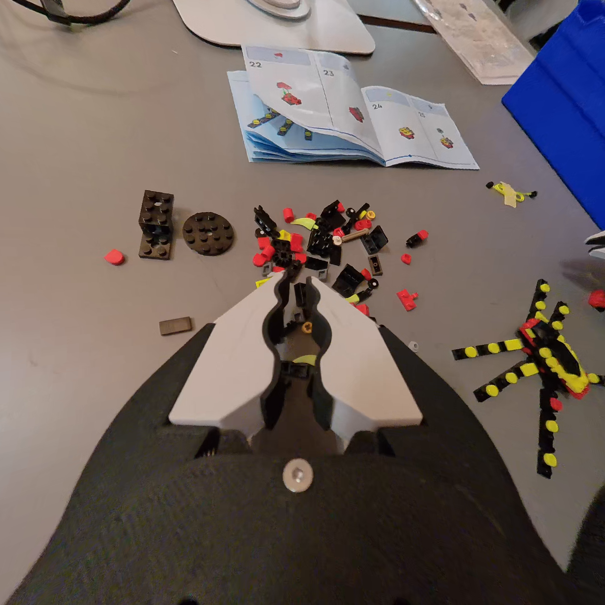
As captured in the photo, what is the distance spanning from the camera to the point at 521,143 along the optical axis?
1.132ft

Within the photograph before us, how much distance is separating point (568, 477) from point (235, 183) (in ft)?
1.084

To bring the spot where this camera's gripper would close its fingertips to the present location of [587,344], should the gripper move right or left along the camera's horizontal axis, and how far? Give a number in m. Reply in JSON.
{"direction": "right", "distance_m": 0.274}

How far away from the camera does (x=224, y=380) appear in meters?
0.074

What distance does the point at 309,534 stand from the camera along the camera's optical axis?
43mm

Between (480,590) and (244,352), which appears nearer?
(480,590)

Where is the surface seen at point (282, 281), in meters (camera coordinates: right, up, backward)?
(-0.010, 0.010, -0.123)

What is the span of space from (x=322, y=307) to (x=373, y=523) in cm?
7.2

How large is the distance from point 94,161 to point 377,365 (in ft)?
0.696

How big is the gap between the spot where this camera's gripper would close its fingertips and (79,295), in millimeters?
123

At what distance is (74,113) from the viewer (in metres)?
0.172

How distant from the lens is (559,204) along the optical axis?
0.318 metres

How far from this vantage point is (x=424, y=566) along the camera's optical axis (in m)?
0.040

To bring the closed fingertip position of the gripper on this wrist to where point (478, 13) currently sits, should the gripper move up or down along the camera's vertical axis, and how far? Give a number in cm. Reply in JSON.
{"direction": "up", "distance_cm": 51.4}

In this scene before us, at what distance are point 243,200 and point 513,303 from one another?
255 millimetres

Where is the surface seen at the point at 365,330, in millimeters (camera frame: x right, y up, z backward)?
(23, -10, -93)

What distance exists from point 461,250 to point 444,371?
0.396 feet

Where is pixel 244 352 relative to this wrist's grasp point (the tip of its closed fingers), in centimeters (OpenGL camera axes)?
(-1.9, -3.1, 6.9)

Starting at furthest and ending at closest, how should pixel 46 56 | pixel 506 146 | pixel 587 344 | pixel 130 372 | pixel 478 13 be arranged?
pixel 478 13 > pixel 506 146 > pixel 587 344 > pixel 46 56 > pixel 130 372

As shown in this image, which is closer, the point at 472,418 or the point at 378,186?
the point at 472,418

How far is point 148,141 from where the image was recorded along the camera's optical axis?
7.16 inches

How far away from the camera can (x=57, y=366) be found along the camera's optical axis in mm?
125

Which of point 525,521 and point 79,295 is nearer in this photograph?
point 525,521

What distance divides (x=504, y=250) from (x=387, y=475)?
0.292 metres

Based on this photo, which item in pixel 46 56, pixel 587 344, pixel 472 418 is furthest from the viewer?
pixel 587 344

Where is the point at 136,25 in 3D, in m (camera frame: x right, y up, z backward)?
(-0.140, 0.235, -0.215)

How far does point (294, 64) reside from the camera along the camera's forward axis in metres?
0.218
